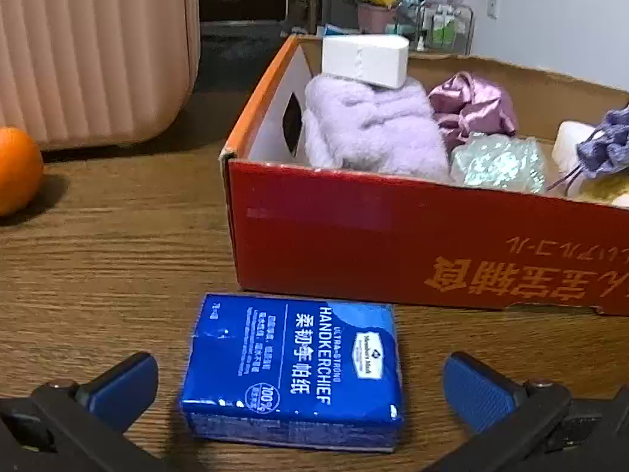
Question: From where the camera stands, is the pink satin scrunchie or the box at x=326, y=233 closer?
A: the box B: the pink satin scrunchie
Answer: A

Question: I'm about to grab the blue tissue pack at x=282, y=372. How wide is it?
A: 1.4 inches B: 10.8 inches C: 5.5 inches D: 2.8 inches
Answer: D

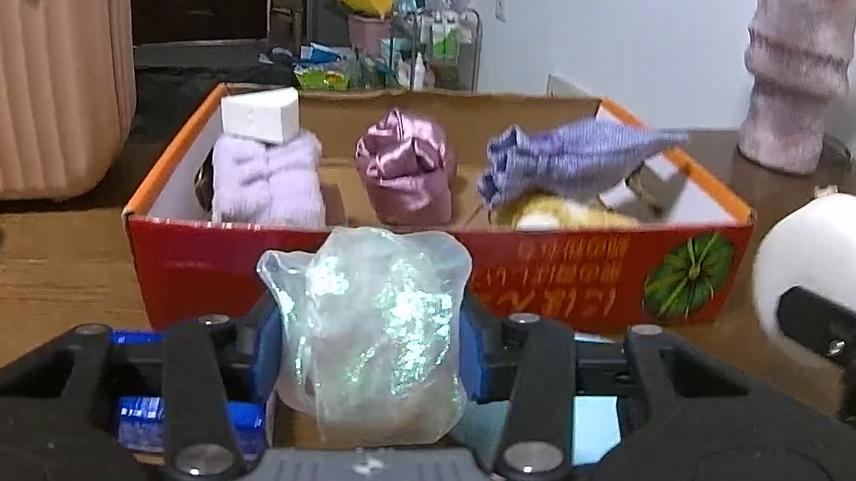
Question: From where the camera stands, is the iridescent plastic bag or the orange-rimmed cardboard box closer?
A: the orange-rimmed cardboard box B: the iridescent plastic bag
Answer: B

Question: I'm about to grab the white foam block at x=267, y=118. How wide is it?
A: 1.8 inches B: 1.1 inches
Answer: B

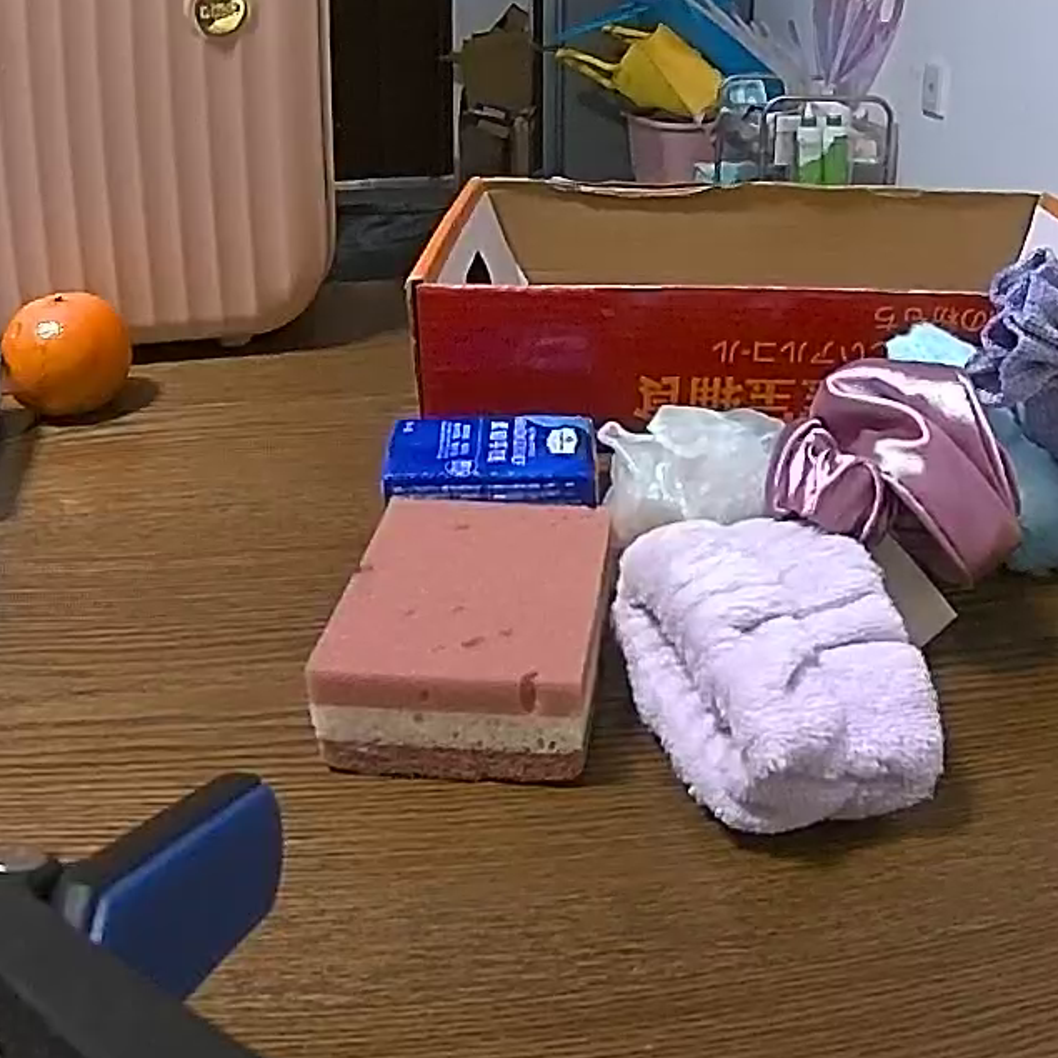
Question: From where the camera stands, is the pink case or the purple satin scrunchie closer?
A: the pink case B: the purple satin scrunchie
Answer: B

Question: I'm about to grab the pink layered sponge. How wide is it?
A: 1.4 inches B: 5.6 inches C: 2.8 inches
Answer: C

